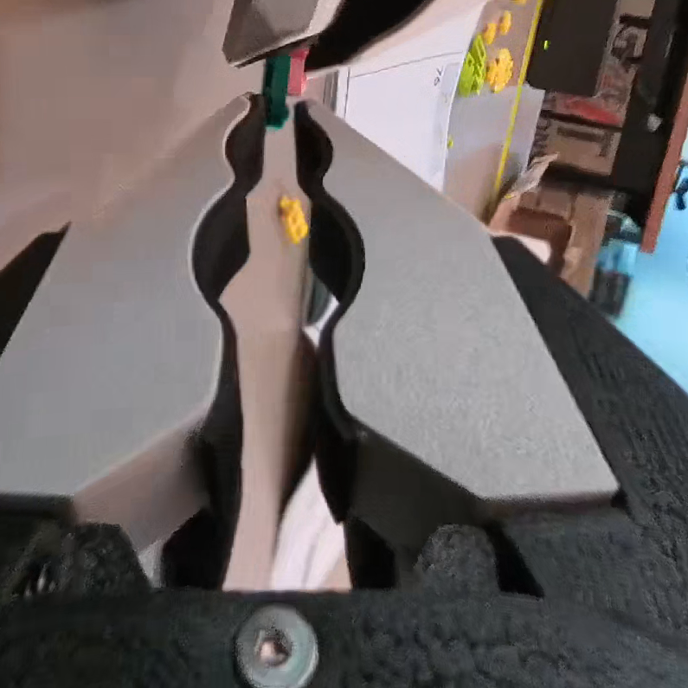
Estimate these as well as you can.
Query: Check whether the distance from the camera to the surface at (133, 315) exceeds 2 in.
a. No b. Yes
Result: b
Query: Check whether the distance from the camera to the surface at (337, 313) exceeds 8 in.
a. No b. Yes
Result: a
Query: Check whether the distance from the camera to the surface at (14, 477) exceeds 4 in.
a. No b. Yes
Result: a
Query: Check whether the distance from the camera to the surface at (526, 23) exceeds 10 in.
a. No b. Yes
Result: b
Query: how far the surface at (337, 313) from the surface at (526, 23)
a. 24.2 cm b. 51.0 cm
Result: b
